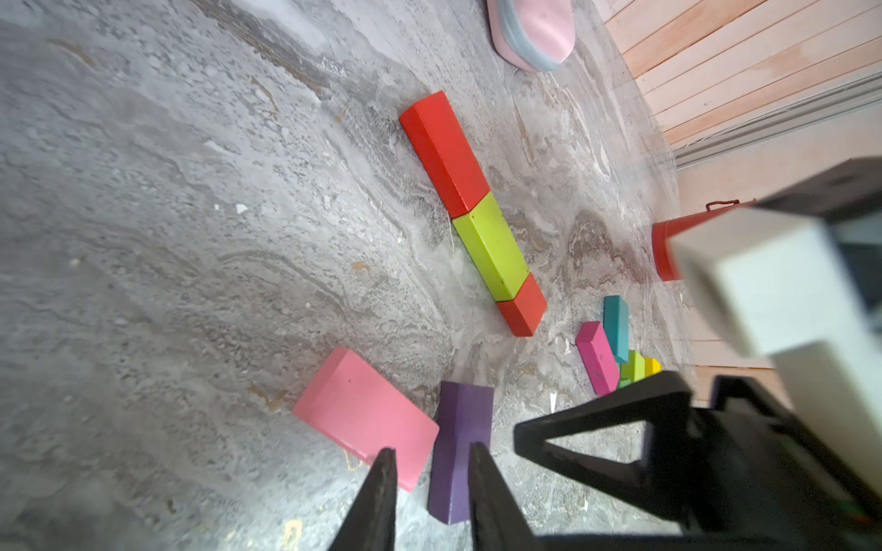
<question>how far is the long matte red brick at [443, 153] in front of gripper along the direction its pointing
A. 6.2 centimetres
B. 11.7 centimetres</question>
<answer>B</answer>
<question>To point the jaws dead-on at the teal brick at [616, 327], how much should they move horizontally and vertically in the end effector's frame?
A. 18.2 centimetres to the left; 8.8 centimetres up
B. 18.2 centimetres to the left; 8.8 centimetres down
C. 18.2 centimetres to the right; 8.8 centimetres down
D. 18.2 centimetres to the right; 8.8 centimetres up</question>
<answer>C</answer>
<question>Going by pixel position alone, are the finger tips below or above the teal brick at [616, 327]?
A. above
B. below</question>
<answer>B</answer>
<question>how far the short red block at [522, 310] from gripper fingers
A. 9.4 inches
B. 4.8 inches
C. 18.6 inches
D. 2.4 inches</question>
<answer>B</answer>
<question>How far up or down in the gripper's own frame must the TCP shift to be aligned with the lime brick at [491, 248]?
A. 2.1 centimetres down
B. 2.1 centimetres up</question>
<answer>B</answer>
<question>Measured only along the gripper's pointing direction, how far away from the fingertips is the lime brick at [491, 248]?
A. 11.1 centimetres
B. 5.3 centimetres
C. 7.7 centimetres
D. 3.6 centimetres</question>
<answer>A</answer>
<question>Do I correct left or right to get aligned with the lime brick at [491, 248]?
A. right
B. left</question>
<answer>A</answer>
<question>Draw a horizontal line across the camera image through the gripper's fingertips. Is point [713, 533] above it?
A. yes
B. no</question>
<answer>B</answer>
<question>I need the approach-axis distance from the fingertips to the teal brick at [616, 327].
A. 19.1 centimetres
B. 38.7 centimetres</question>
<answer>A</answer>
